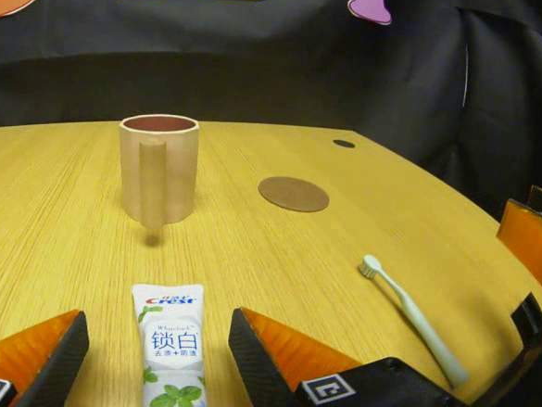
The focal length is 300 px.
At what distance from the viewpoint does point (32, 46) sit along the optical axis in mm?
388

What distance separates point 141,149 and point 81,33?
49.5cm

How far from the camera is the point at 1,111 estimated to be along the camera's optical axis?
0.423 metres

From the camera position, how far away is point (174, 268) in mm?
217

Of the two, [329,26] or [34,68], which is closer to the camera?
[34,68]

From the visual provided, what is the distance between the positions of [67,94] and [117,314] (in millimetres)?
565

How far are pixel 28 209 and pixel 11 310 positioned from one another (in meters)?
0.148

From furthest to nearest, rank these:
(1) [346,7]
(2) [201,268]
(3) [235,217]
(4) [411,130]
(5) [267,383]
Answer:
(4) [411,130], (1) [346,7], (3) [235,217], (2) [201,268], (5) [267,383]

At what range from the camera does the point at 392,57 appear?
64.5cm

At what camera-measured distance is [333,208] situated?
354 mm

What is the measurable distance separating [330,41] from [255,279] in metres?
0.632

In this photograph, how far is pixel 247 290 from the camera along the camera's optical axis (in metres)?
0.214

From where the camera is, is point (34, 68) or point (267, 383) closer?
point (267, 383)

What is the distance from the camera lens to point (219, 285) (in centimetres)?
21.3

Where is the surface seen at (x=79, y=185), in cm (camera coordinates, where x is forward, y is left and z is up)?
(29.1, 22.0, 2.4)

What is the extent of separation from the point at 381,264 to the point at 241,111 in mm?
490

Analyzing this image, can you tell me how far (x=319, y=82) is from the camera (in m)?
0.652

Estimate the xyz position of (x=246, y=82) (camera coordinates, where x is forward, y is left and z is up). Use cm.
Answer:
(59.5, 3.5, 29.5)

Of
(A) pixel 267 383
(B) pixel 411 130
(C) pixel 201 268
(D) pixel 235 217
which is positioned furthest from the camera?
(B) pixel 411 130

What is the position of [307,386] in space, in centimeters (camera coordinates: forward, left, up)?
(8.1, -1.8, -6.7)

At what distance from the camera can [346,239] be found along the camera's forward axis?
301 millimetres

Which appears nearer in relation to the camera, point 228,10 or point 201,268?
point 201,268

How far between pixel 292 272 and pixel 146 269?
118 mm
